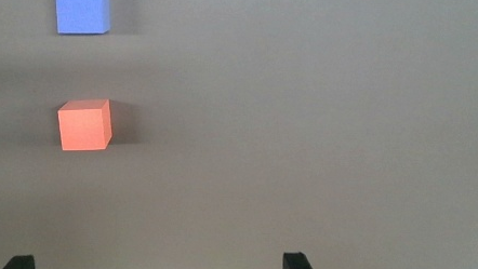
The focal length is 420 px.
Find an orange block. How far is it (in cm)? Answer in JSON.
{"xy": [84, 118], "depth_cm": 58.8}
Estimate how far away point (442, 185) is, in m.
0.69
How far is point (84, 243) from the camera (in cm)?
71.4
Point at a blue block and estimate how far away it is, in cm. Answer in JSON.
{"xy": [82, 7], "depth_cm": 55.2}
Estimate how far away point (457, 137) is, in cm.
66.3
